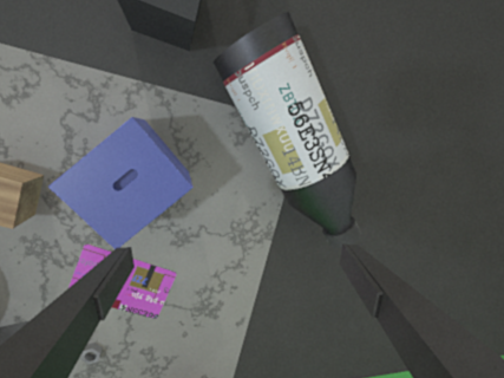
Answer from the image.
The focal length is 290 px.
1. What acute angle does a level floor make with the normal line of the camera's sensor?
71 degrees
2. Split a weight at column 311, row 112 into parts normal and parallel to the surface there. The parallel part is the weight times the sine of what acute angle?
13 degrees
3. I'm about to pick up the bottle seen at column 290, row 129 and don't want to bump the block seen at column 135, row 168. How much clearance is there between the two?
5.8 centimeters
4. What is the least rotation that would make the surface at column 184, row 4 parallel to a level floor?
0 degrees
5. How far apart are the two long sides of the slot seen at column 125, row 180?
0.6 centimeters
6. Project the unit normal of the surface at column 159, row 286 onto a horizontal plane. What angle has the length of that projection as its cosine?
90 degrees
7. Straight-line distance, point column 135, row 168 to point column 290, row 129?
10.7 centimeters
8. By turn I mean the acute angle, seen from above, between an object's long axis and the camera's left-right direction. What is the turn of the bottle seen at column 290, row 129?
61 degrees
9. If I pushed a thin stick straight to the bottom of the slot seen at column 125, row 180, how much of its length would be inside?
0.6 centimeters
